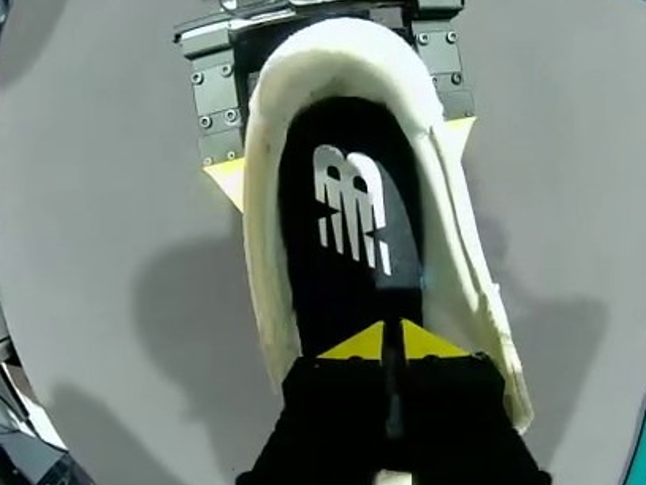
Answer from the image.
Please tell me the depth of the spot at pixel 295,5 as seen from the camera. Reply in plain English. In this image, the depth of the spot at pixel 295,5 is roughly 11.1 cm.
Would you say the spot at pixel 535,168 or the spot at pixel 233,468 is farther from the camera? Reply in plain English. Checking the spot at pixel 535,168 against the spot at pixel 233,468, the farther from the camera turns out to be the spot at pixel 233,468.
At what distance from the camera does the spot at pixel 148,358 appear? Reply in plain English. The camera is separated from the spot at pixel 148,358 by 20.5 cm.
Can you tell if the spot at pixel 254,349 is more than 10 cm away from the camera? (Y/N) Y.
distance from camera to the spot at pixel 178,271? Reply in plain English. The camera sees the spot at pixel 178,271 at a depth of 19.5 cm.
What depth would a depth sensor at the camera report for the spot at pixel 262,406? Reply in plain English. From the lens, the spot at pixel 262,406 is about 20.4 cm away.
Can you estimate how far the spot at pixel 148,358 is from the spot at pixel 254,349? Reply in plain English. The distance separating the spot at pixel 254,349 and the spot at pixel 148,358 is roughly 8.4 cm.
